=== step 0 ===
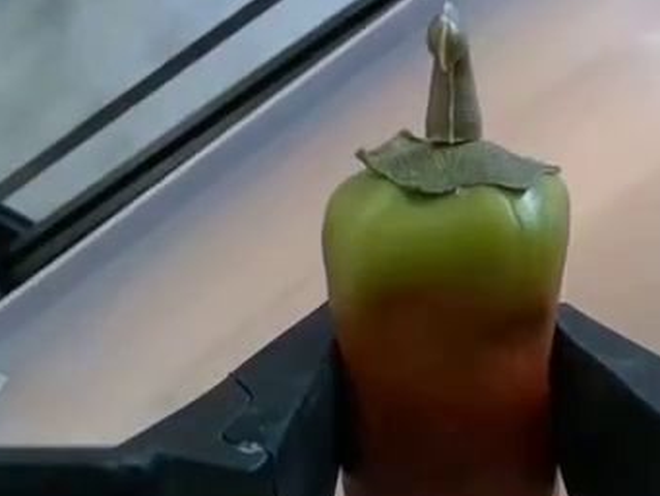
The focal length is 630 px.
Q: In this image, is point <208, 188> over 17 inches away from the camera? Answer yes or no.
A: no
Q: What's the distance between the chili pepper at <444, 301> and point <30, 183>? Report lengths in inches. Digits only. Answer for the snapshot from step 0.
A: 71.7
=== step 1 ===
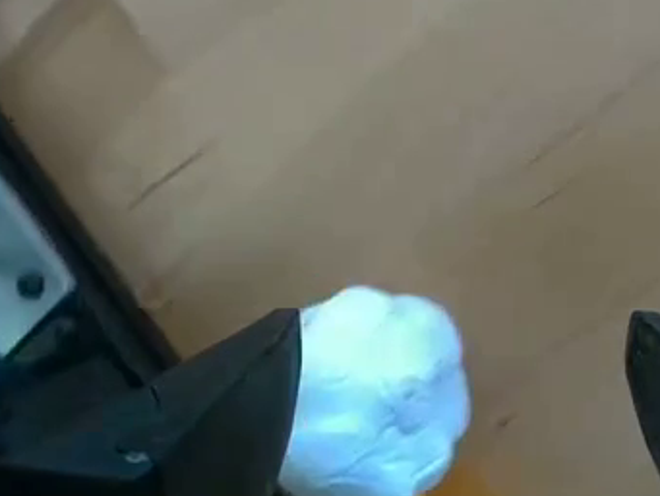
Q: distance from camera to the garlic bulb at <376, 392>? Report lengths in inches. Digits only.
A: 5.9
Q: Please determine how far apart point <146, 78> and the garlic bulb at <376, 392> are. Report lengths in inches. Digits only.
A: 5.3
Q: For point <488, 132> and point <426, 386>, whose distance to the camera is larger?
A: point <488, 132>
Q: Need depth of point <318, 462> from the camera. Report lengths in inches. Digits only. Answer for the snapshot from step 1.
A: 5.8
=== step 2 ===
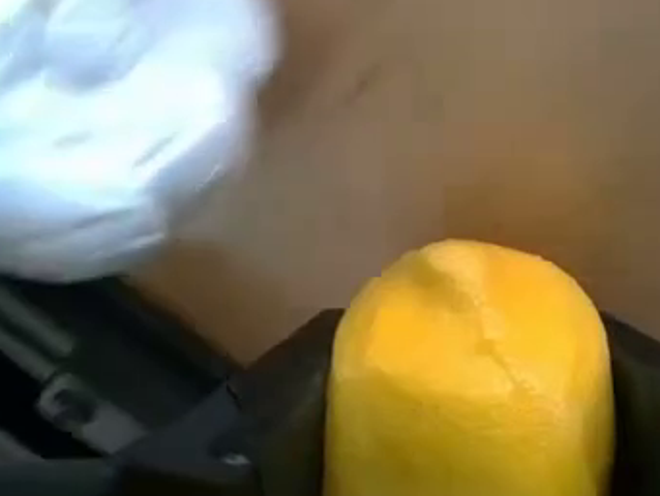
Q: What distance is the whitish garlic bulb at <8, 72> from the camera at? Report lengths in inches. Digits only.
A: 2.8
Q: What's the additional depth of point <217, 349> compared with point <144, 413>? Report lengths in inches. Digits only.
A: 0.9
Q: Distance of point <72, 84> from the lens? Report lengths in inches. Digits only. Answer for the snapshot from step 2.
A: 3.0
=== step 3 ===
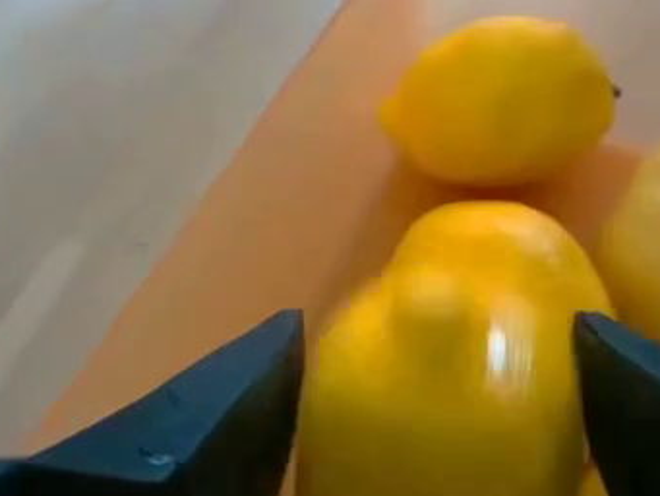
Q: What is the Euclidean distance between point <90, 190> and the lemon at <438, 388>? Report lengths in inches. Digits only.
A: 6.7
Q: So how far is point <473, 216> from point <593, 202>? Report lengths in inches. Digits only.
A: 3.1
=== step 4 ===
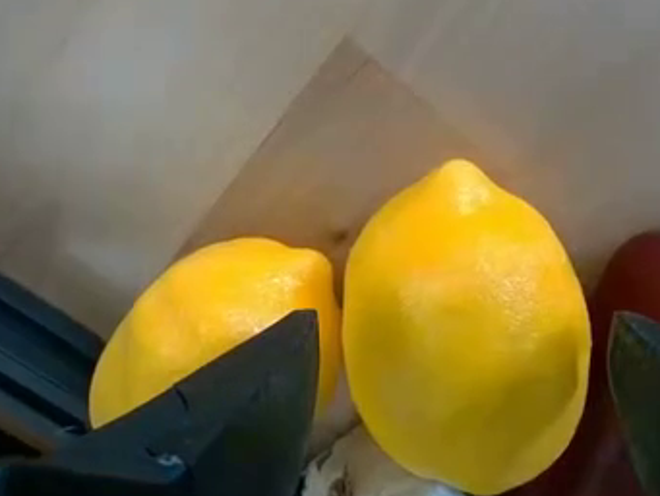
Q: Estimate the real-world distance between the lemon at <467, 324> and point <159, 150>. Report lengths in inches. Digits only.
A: 3.7
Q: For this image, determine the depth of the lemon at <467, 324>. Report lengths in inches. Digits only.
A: 4.5
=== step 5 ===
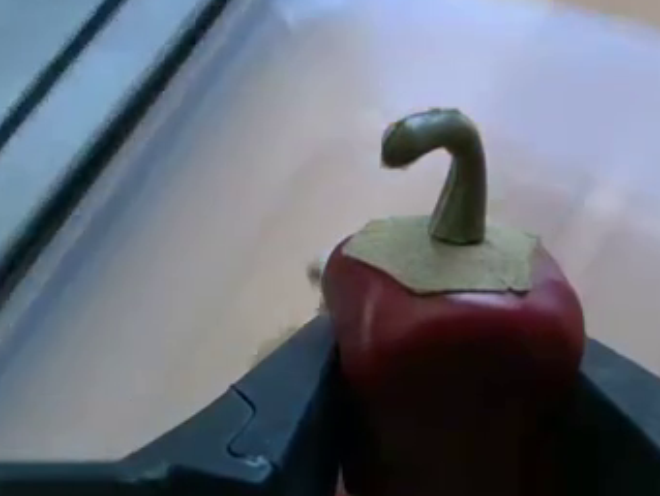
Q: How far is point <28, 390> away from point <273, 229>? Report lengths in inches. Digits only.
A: 4.1
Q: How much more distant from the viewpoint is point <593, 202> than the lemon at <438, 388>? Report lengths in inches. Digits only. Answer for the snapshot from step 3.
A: 4.1
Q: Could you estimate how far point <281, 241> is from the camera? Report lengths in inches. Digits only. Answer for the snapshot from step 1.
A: 8.2
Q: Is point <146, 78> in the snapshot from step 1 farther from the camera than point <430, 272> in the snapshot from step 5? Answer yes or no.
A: yes
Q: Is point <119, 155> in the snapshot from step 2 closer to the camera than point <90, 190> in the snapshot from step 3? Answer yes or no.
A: yes
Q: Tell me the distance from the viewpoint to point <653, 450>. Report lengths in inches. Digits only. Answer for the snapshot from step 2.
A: 2.8
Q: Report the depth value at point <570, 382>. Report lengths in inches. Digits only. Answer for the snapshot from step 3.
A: 3.7
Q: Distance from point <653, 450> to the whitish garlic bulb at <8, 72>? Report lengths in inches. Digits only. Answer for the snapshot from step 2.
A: 3.4
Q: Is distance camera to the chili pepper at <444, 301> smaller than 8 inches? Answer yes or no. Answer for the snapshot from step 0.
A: yes
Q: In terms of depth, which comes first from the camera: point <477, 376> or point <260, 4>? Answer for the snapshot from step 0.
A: point <477, 376>
